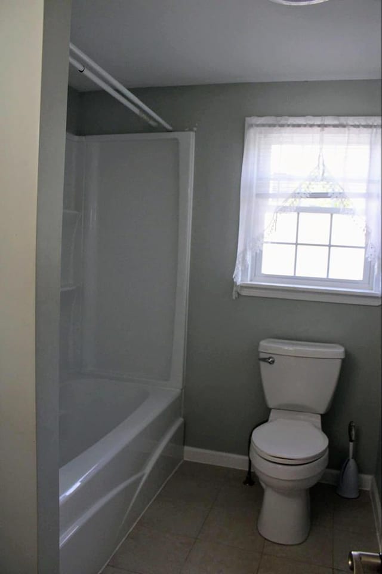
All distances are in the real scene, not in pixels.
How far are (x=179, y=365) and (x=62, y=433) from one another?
794mm

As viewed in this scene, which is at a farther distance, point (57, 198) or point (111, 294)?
point (111, 294)

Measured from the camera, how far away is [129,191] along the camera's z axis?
3.04 metres

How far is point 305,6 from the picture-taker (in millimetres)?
1885

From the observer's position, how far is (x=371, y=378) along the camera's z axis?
2.73 meters

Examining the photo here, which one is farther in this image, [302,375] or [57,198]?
[302,375]

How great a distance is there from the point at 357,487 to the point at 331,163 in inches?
71.6

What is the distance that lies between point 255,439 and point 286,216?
127 centimetres

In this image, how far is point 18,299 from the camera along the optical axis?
1.32m

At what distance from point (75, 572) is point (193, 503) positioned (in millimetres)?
893

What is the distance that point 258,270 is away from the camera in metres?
2.93

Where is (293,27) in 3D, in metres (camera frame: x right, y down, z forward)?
(0.44, -1.12, 2.07)

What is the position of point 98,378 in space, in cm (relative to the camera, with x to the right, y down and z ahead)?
(-60, 59, 308)

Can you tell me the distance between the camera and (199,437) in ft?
10.0

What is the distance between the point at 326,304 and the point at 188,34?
5.21 feet

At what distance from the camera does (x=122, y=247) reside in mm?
3080

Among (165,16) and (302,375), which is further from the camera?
(302,375)

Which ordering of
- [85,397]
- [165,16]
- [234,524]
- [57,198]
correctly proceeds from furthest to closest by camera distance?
1. [85,397]
2. [234,524]
3. [165,16]
4. [57,198]

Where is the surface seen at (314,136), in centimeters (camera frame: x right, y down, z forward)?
(69, -84, 269)

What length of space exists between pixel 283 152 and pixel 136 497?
200 cm

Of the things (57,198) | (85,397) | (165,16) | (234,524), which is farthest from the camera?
(85,397)

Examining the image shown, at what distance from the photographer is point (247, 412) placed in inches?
116

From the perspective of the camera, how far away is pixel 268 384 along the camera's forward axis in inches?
106
